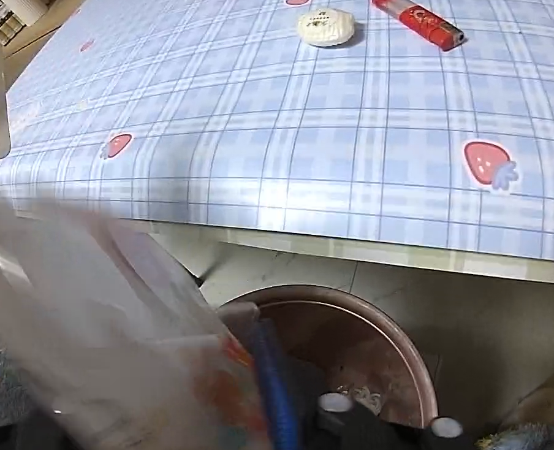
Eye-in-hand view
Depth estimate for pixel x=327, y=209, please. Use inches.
Estimated at 7.7 inches.
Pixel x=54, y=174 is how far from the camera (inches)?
The depth is 11.7 inches.
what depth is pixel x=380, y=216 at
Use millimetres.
It's roughly 184 millimetres from the lens.
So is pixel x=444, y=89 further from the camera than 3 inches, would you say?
yes
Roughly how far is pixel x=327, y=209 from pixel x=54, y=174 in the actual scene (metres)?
My estimate is 0.251 metres.
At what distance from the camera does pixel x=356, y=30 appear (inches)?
Maybe 9.9 inches.
